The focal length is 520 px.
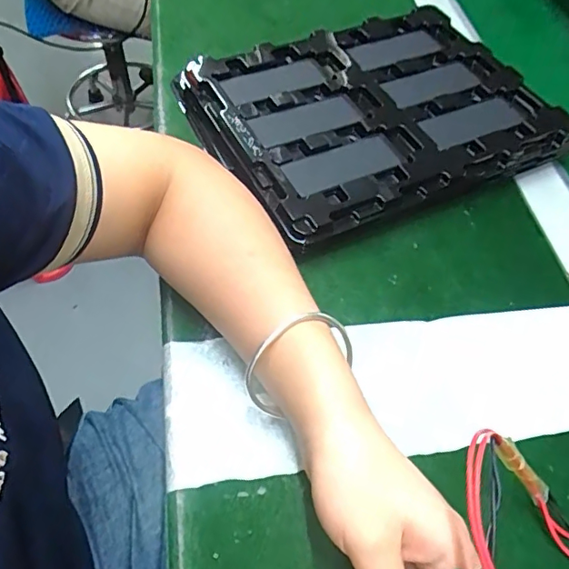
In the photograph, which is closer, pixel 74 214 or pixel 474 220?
pixel 74 214

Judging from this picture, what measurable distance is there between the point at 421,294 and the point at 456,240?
0.062 metres

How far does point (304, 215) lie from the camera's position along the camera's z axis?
0.368 m

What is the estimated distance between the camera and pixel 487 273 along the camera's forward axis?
0.399 metres

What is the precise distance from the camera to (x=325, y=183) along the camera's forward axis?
39.4 cm

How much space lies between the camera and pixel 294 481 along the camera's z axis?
0.984 feet

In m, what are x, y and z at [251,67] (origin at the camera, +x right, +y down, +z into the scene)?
(-0.030, -0.194, 0.470)

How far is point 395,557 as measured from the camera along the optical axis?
0.224 meters

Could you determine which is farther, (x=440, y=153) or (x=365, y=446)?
(x=440, y=153)

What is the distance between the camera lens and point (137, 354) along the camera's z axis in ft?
4.186

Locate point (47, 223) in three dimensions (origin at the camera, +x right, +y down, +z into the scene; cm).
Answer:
(-12.1, -3.1, 26.8)

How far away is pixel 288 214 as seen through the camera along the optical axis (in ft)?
1.205

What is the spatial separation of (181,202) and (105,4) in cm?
93.1

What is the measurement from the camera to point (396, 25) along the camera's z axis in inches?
20.32

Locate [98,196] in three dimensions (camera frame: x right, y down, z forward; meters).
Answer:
(-0.106, -0.050, 0.298)

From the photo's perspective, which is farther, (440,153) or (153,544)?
(153,544)

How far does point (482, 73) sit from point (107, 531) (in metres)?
0.547

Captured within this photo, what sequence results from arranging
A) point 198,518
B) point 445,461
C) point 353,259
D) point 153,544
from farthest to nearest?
1. point 153,544
2. point 353,259
3. point 445,461
4. point 198,518

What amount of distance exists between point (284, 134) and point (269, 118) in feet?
0.081

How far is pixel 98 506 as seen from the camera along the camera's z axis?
0.478 metres

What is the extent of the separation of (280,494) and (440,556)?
0.323ft

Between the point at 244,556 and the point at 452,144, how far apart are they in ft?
1.123

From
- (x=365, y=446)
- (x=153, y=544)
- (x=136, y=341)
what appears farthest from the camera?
(x=136, y=341)
